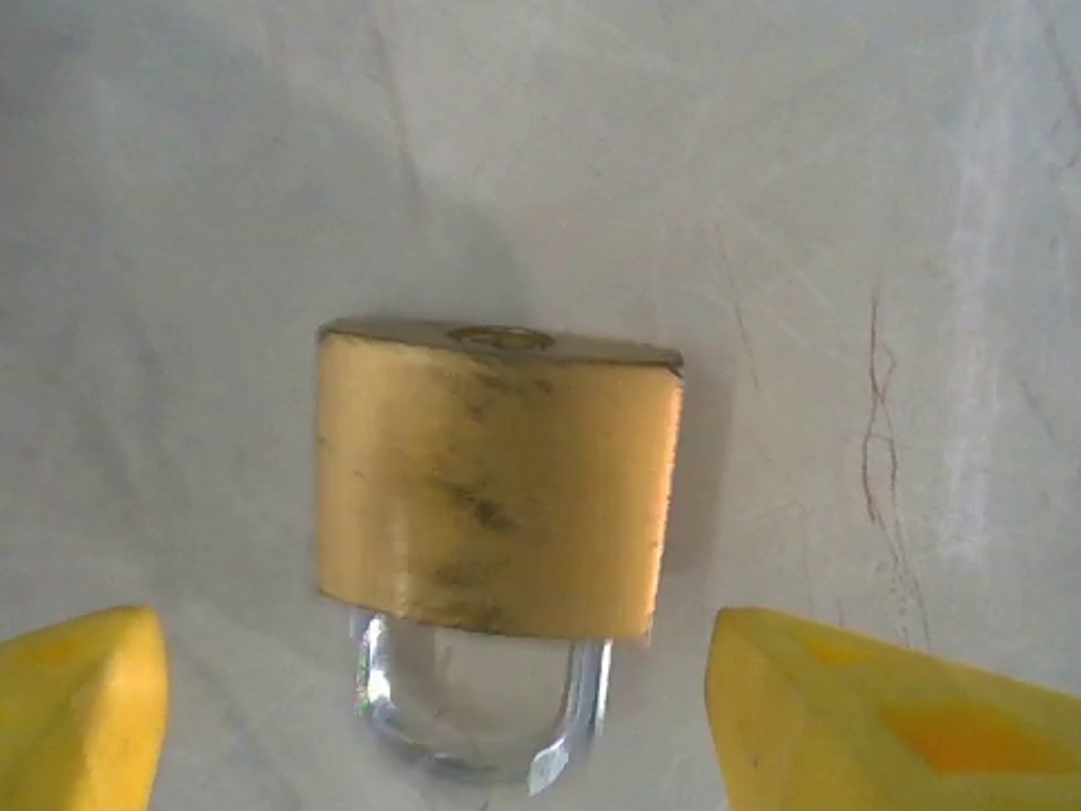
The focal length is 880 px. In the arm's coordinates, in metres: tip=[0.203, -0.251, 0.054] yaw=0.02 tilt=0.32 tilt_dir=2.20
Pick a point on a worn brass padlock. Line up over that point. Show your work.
Worn brass padlock: at (495, 464)
Going straight down, the gripper lands at: (468, 567)
Offset right in the picture: about 0.003 m
Offset up in the picture: about 0.014 m
Picture right, in the arm's axes = (cos(yaw), sin(yaw)) = (cos(0.02), sin(0.02)) = (1.000, 0.020)
Picture up, in the arm's axes = (-sin(yaw), cos(yaw)) = (-0.020, 1.000)
Move = offset right * picture right + offset up * picture up = 0.003 * (1.000, 0.020) + 0.014 * (-0.020, 1.000) = (0.003, 0.014) m
Goal = tip + move = (0.203, -0.251) + (0.003, 0.014) = (0.206, -0.237) m
Distance to move = sqrt(0.003^2 + 0.014^2) = 0.014 m
Lined up before the move (within 0.02 m)? 0.014 < 0.02, so yes
